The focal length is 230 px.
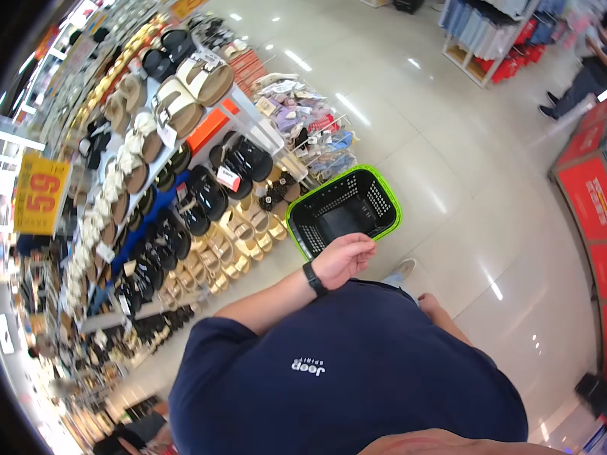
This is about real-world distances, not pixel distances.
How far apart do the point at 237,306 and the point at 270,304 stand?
6.9 cm

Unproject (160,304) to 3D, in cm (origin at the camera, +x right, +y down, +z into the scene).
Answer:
(-104.9, 53.4, 138.2)

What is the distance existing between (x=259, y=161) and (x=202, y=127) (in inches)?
10.46

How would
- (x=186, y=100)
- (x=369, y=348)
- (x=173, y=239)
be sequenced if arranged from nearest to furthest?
(x=369, y=348)
(x=186, y=100)
(x=173, y=239)

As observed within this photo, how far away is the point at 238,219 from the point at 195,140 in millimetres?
480

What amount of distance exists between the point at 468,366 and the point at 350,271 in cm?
29.1

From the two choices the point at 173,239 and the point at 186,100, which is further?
the point at 173,239

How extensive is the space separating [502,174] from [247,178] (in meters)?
2.319

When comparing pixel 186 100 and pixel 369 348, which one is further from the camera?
pixel 186 100

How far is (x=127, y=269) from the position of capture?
0.871 m

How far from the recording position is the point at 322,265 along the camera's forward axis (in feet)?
1.343

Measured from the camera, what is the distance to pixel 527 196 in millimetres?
1650

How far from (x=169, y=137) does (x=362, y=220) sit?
4.677 ft

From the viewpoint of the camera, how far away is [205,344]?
0.938ft

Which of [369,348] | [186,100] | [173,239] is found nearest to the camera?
[369,348]

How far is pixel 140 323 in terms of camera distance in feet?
4.591

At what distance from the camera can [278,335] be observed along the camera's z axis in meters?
0.302

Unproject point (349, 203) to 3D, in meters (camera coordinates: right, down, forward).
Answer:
(0.325, -0.174, 1.630)

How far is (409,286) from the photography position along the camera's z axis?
1449 millimetres

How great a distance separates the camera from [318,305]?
41.5 cm

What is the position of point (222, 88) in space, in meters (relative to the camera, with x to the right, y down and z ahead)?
(-0.171, -0.275, 0.386)

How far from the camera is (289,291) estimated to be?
1.345 feet
